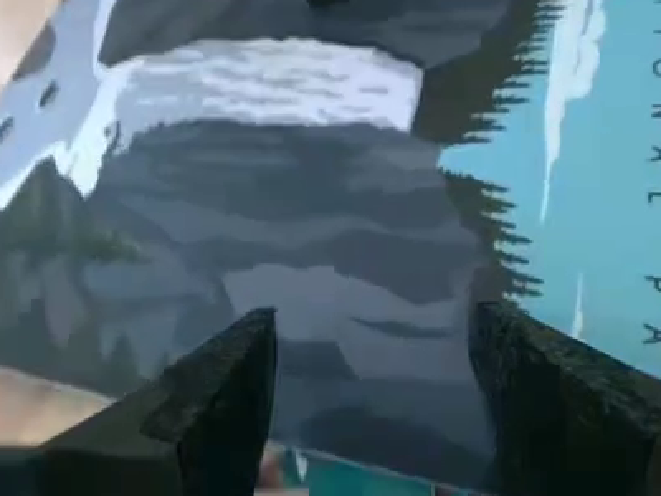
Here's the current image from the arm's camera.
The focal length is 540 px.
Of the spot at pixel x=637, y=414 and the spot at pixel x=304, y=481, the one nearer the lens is the spot at pixel x=637, y=414.
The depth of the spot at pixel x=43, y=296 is 13.3 cm.
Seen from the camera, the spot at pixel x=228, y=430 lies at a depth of 7.2 cm.
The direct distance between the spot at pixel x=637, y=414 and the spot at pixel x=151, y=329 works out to 9.8 cm.
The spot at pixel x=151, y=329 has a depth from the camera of 12.3 cm.
